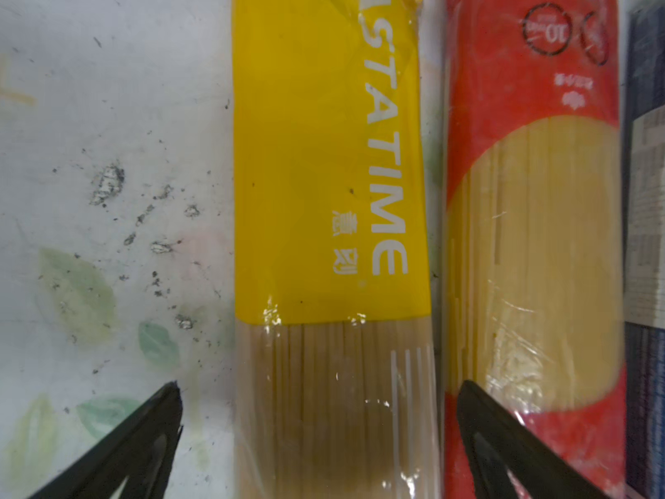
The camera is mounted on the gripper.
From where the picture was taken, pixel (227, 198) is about 12.3 cm away.
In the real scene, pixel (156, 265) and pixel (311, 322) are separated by 7.3 cm, point to point.
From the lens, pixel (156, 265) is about 11.8 cm away.
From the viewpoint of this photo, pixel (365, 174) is 10.9 cm away.
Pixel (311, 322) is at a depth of 10.2 cm.
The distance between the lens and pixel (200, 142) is 12.2 cm.
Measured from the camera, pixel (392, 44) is 11.6 cm away.
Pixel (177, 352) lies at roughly 11.8 cm from the camera.
